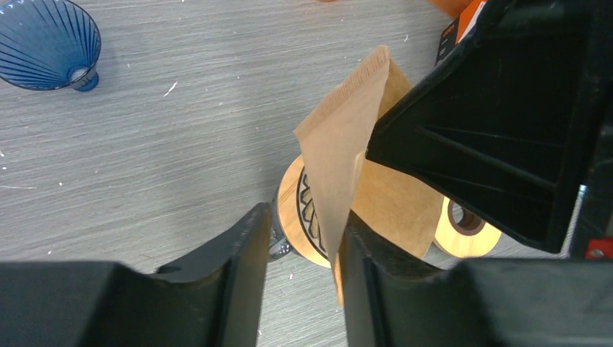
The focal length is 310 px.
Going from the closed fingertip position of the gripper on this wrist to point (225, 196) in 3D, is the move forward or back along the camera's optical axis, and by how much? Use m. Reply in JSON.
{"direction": "forward", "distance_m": 0.226}

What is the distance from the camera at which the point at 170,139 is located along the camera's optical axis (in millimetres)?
371

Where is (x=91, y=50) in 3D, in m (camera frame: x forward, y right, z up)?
(0.309, -0.215, 0.125)

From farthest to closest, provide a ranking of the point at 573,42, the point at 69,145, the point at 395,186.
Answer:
the point at 69,145, the point at 395,186, the point at 573,42

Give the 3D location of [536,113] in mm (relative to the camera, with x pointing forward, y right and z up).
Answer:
(80, 60, 16)

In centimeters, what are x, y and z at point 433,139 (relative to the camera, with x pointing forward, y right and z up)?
(11.1, 4.5, 1.3)

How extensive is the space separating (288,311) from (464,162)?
0.320 m

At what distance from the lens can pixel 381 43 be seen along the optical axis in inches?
17.96

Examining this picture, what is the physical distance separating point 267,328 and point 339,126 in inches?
11.96

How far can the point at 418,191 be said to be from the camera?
0.169 metres

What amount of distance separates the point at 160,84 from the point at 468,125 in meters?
0.375

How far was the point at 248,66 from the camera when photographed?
1.333ft

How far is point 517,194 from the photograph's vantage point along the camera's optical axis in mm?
98

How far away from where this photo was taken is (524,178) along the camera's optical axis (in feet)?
0.300

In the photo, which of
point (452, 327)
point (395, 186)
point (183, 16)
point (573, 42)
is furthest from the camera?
point (183, 16)

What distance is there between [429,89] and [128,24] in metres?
0.414

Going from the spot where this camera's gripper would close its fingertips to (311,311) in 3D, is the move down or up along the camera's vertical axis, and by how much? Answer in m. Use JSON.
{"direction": "down", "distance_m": 0.146}

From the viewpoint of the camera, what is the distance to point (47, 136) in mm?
343

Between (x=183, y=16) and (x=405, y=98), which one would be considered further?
(x=183, y=16)

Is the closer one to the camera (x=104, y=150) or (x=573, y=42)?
(x=573, y=42)

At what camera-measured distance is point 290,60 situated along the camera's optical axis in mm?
421

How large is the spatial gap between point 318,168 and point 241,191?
9.59 inches

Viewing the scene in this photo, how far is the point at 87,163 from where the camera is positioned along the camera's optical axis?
13.68 inches

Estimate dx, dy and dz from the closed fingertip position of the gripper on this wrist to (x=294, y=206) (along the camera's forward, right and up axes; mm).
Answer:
(132, -8, -10)

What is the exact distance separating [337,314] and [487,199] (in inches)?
12.71

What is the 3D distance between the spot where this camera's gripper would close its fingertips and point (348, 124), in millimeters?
47

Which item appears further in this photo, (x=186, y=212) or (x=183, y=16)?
(x=183, y=16)
